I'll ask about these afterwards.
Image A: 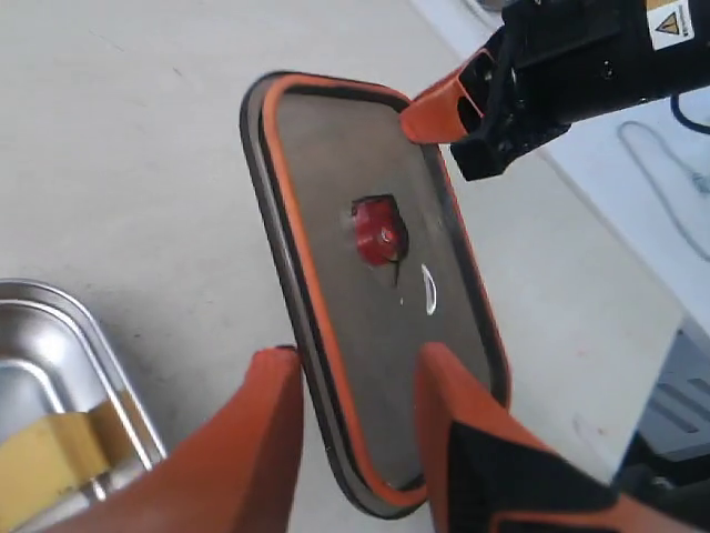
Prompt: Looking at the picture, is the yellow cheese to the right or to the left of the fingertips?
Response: left

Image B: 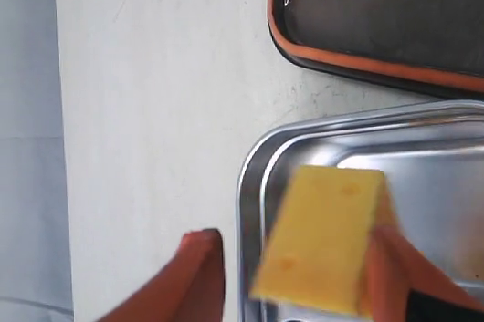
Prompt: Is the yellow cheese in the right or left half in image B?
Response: right

